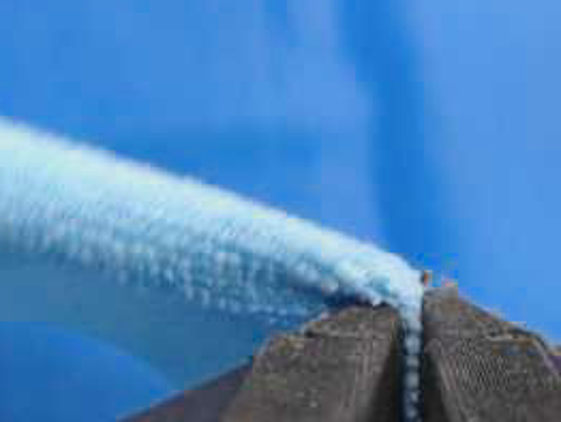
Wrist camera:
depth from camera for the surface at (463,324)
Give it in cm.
The depth is 14.2 centimeters.
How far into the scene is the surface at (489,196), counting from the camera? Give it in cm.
Somewhere near 34.5 centimeters.
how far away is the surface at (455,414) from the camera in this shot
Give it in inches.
4.5 inches or so.
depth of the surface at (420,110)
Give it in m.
Close to 0.356 meters.
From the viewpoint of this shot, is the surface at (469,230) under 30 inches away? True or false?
true
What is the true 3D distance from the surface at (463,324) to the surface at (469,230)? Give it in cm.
About 20.1 centimeters apart.
